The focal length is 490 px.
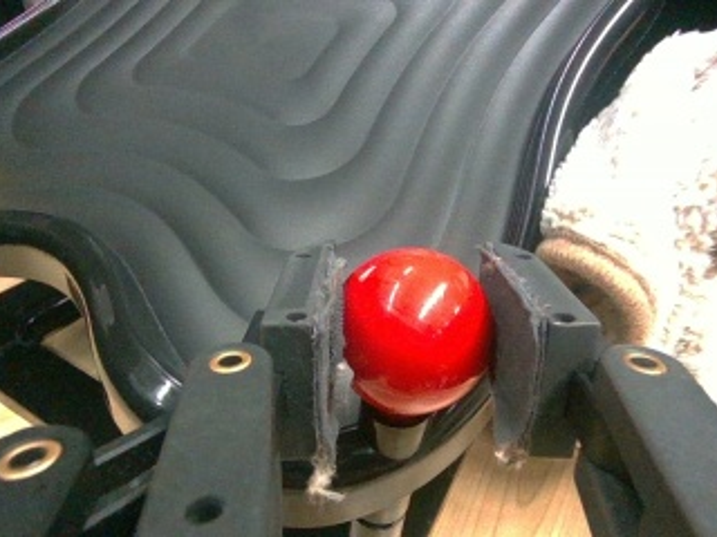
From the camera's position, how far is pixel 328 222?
183 millimetres

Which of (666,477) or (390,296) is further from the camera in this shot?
(390,296)

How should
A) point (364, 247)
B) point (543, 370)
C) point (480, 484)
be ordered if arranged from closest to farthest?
point (543, 370), point (364, 247), point (480, 484)

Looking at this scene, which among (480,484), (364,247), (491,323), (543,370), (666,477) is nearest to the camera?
(666,477)

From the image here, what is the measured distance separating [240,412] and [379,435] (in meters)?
0.053

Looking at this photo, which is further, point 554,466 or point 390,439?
point 554,466

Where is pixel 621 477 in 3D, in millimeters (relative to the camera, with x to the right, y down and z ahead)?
(35, 28, 65)

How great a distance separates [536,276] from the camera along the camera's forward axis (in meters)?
0.089

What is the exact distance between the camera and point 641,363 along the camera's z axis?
2.79 inches

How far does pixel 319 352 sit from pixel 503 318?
0.037m

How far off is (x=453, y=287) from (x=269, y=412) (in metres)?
0.046

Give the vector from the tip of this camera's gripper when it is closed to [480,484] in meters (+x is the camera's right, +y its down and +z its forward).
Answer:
(0.044, 0.096, 0.107)

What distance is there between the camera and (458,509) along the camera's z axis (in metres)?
0.208

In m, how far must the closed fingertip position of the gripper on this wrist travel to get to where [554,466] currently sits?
0.169

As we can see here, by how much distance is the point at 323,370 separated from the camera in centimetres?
7.8

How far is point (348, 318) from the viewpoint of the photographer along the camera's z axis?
0.314ft

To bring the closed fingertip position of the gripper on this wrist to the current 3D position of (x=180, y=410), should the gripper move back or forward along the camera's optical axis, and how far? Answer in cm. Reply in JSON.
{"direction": "back", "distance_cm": 4.9}

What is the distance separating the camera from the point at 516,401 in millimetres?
82

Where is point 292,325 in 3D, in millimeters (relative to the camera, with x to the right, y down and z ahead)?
(-10, 9, 73)

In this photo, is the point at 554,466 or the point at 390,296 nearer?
the point at 390,296

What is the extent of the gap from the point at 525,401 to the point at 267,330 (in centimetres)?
4.3

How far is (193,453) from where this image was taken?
56 millimetres

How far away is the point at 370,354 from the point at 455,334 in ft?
0.053

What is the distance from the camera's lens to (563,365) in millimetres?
74

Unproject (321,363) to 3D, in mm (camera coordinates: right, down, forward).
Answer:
(-6, 15, 77)

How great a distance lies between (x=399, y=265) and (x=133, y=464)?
0.188 feet

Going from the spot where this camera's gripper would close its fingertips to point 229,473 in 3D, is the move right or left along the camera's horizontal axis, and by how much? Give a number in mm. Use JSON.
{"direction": "left", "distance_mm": 25}
